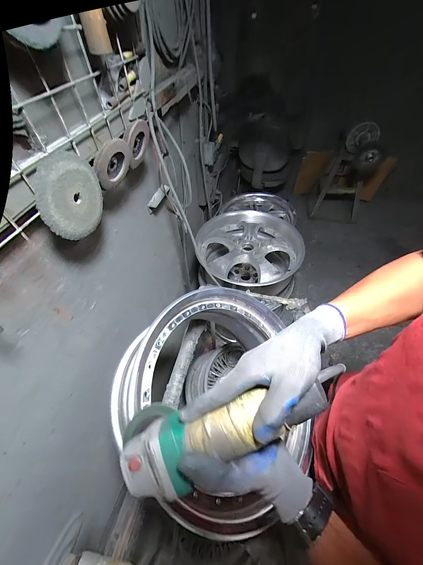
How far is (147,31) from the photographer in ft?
2.016

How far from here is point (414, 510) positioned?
0.587 ft

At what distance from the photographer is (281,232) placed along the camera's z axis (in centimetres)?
112.5

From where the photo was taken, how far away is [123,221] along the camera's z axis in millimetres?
621

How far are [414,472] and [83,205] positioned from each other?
53.0 cm

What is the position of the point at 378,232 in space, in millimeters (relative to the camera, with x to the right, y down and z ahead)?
(1309, -390, 1753)

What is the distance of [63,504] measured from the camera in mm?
541

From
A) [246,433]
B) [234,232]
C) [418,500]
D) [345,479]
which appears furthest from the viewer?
[234,232]

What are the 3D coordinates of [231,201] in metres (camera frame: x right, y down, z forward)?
(0.130, -0.524, 1.459)

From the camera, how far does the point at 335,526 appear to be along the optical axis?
238 millimetres

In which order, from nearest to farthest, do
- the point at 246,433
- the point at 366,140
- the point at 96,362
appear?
1. the point at 246,433
2. the point at 96,362
3. the point at 366,140

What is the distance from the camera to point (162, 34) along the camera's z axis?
65.6 centimetres

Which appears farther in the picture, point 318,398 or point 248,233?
point 248,233

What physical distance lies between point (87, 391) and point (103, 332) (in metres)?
0.146

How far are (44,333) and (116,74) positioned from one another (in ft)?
1.736

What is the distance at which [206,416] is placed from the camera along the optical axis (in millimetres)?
260

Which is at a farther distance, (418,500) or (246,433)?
(246,433)

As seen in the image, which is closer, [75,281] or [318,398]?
[318,398]

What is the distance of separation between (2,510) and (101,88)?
2.613ft

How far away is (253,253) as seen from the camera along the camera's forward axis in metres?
0.992

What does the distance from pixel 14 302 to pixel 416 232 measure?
2346 mm

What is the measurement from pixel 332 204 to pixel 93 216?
6.613 feet

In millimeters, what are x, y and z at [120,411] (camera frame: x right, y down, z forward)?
(-191, 271, 473)
